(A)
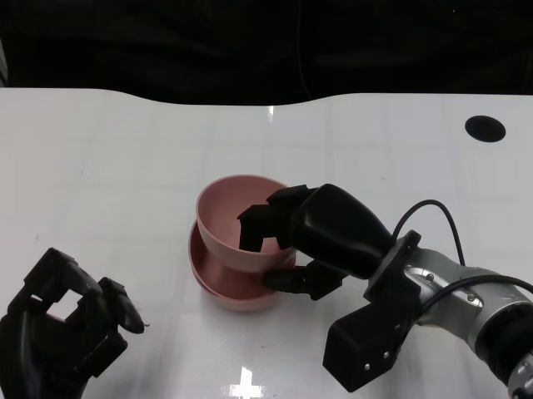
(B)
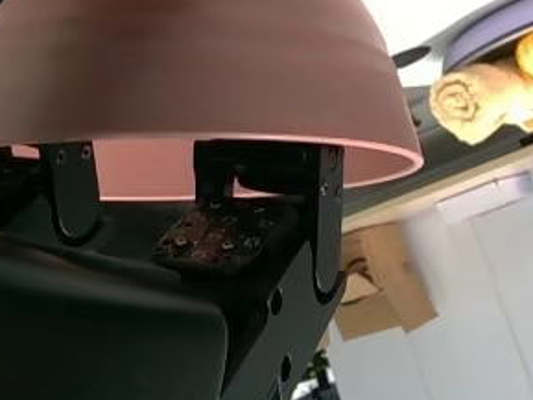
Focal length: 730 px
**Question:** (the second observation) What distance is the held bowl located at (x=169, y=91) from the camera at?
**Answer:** 4.3 in

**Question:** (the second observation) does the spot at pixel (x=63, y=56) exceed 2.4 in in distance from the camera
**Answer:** yep

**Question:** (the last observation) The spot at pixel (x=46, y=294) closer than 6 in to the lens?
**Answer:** yep

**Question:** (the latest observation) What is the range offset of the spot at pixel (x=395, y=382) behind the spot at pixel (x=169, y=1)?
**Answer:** 86.6 in

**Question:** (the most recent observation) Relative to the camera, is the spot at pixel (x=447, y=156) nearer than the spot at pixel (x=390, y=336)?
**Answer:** yep

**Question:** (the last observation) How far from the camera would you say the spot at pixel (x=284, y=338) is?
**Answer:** 4.8 in

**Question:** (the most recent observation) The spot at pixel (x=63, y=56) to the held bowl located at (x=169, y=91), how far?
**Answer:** 0.7 in

